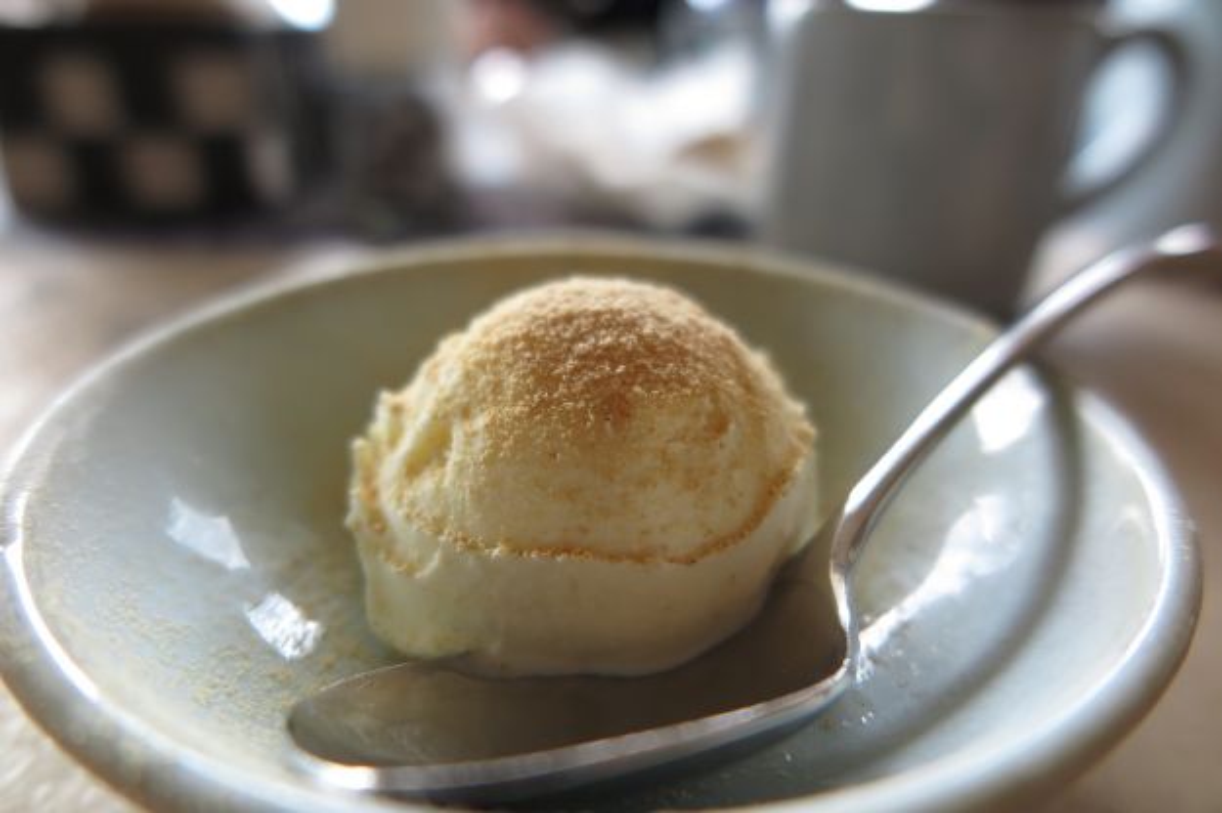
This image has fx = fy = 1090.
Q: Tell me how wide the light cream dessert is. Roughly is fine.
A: 5 centimetres.
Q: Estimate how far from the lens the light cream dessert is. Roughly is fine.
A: 12 centimetres.
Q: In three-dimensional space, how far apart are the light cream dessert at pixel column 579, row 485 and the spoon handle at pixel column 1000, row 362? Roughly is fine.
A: 6 centimetres.
